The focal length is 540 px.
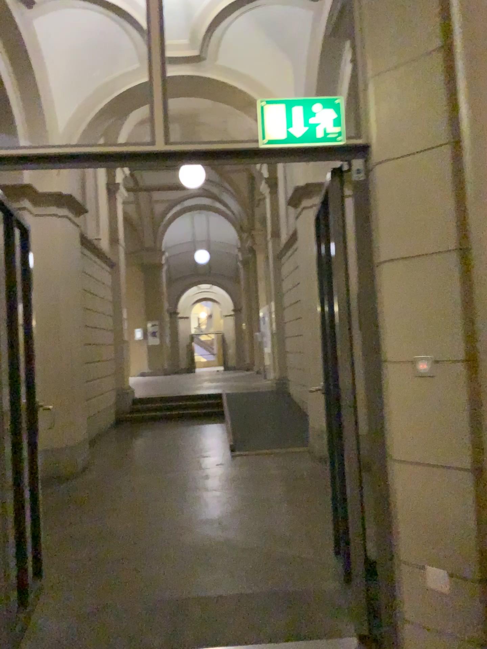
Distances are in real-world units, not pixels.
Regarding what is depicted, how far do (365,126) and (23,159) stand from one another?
56.6 inches

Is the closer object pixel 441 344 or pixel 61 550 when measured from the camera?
pixel 441 344

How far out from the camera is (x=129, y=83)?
2.33 m

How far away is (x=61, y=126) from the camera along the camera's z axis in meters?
2.32

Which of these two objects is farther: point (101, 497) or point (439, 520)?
point (101, 497)

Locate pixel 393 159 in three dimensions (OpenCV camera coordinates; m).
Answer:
(0.60, -0.63, 2.17)

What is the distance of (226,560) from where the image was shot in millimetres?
3283

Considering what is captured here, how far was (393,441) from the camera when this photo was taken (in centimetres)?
220

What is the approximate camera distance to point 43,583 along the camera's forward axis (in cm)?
303

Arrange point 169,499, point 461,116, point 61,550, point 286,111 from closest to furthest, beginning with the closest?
1. point 461,116
2. point 286,111
3. point 61,550
4. point 169,499

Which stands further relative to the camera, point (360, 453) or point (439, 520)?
point (360, 453)

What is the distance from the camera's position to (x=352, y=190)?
2443mm

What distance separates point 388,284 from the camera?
2238 mm

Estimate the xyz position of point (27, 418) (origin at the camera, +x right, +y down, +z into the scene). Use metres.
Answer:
(-1.09, 0.51, 2.76)

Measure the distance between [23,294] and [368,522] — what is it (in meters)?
2.11

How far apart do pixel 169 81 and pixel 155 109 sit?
15 cm

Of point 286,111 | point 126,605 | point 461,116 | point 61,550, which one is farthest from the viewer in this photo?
point 61,550

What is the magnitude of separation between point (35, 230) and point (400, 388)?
2657mm

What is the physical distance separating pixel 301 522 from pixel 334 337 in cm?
175

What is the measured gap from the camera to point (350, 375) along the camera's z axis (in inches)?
106

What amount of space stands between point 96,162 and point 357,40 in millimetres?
1245

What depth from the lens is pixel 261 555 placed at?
333cm

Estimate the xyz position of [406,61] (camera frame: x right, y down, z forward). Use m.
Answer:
(0.64, -1.01, 2.13)
